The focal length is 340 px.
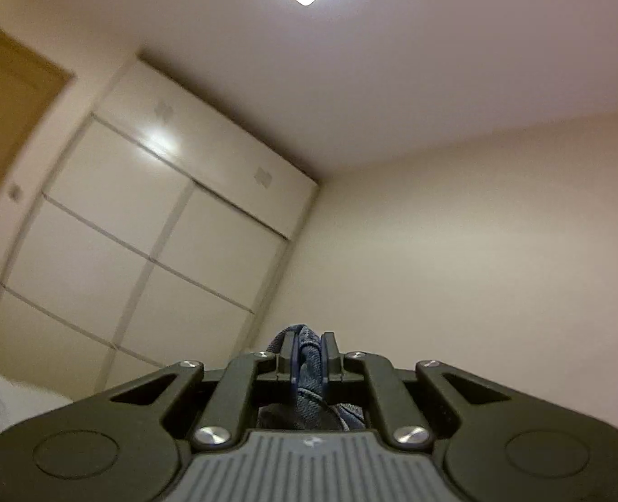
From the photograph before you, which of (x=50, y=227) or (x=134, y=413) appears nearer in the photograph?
(x=134, y=413)

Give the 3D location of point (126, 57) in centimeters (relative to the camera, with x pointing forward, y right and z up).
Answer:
(195.8, -133.3, 143.3)

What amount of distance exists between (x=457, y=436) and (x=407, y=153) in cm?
245.1

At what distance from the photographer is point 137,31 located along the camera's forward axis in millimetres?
2008

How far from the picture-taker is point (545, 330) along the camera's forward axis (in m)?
1.043

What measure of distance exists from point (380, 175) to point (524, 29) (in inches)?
57.27

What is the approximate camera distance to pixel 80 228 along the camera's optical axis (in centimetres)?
179.6

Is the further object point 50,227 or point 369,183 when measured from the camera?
point 369,183

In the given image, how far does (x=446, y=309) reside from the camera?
144.7 centimetres

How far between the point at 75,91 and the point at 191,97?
2.917ft

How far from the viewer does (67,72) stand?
1689mm

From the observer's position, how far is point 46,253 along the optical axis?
1645mm

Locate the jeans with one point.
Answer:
(307, 353)

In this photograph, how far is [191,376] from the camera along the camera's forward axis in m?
0.086

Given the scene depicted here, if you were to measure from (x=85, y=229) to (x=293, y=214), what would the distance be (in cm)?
160.1

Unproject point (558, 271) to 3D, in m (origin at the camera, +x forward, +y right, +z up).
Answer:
(1.111, 1.001, -0.070)

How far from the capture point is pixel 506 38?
1.262 m

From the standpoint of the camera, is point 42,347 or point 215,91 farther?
point 215,91
